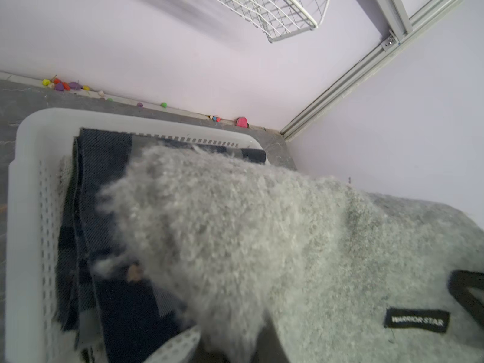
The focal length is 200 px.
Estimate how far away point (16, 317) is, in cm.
14.1
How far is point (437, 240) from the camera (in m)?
0.163
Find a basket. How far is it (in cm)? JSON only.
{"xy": [35, 339], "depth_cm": 14.5}
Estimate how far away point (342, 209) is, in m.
0.155
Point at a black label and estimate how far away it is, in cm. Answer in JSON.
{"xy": [430, 320], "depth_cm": 17.0}
